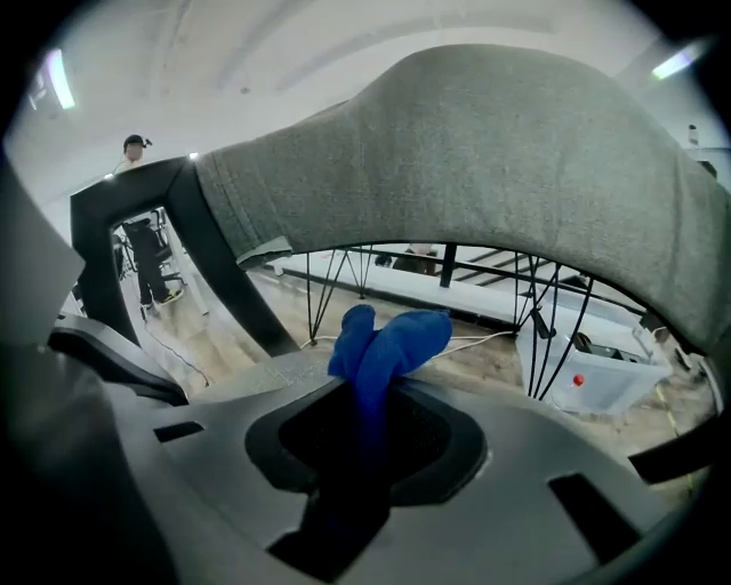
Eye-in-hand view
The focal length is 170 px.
Operator: Say the depth of the point at 249,184. I need it in cm.
Robot: 11.6 centimetres
Operator: Could you check if the point at 258,258 is closer to the camera than 29 centimetres?
Robot: yes
Operator: The point at 420,389 or the point at 322,191: which one is farther away from the camera?
Robot: the point at 322,191
Operator: What's the depth of the point at 480,257 in this frame (cm)?
Robot: 187.9 centimetres
Operator: Checking: how far is the point at 508,350 from my camera right now (cm)?
Robot: 63.0 centimetres
Operator: The point at 420,389 from the point at 322,191, distance (cm)?
Robot: 17.3 centimetres
